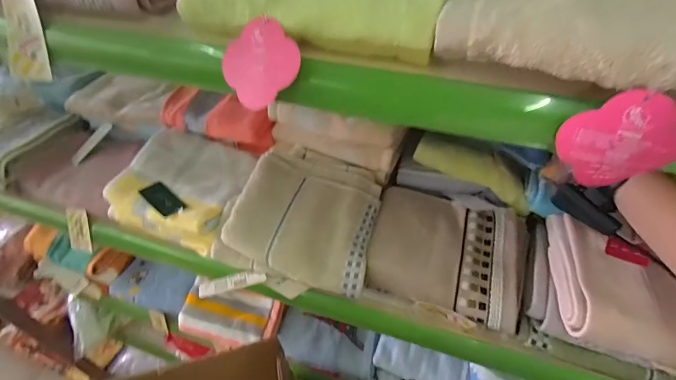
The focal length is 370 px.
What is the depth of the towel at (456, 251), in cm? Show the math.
Edges: (370, 244), (523, 276)
Real size ~ 19.8 cm
Apparent size = sqrt((523 - 370)**2 + (276 - 244)**2) = 156 px
Depth = focal length * real size / apparent size = 370 * 19.8 / 156 = 47.0 cm
